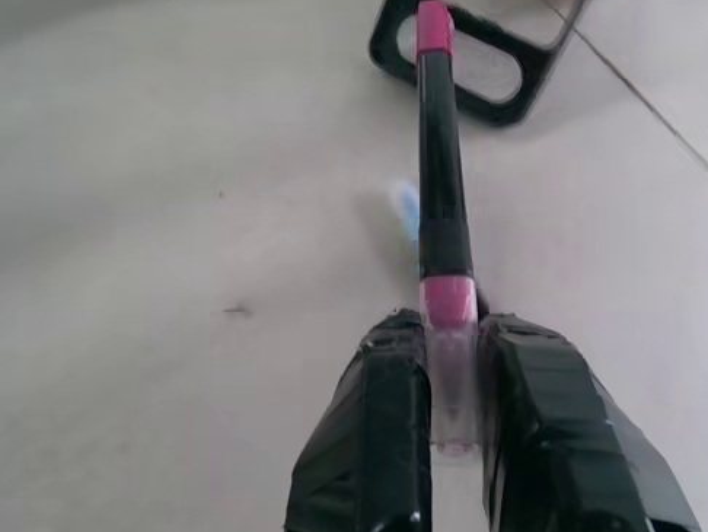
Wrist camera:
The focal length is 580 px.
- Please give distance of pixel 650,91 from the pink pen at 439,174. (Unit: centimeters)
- 20.1 centimeters
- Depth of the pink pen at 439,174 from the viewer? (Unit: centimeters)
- 11.1 centimeters
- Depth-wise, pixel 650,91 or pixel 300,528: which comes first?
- pixel 300,528
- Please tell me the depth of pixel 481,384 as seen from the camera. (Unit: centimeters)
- 8.6 centimeters
